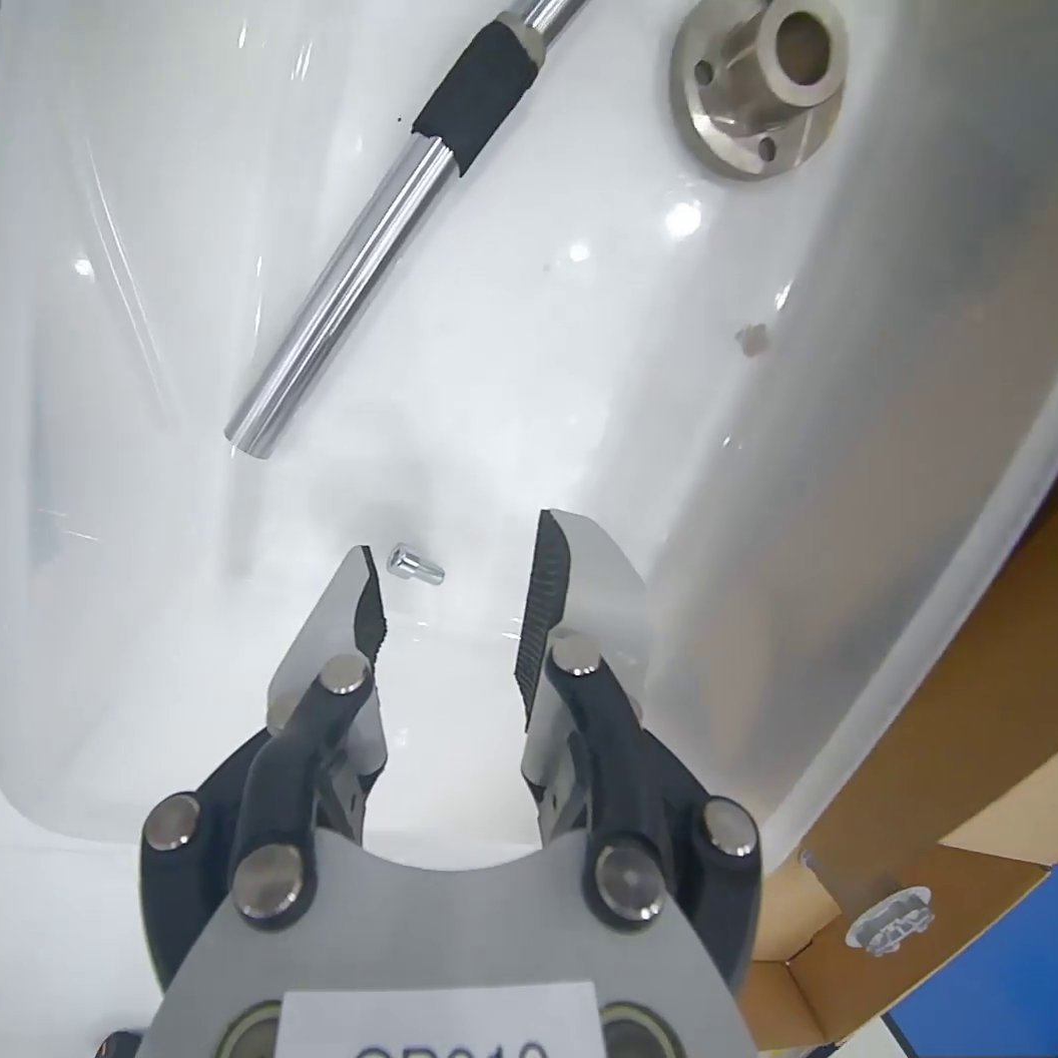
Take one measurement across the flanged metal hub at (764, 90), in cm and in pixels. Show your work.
Real span ≈ 4.7 cm
Endpoints: (672, 90), (843, 90)
Span in the image = 843 - 672 = 171 px
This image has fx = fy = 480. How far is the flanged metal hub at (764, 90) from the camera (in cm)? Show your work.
Distance from the camera = focal length * real span / span in the image = 480 * 4.7 / 171 = 13.2 cm
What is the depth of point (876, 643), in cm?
10.8
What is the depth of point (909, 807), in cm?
10.1
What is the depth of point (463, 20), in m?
0.129
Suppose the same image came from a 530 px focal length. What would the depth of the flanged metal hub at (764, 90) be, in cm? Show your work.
Distance from the camera = focal length * real span / span in the image = 530 * 4.7 / 171 = 14.6 cm
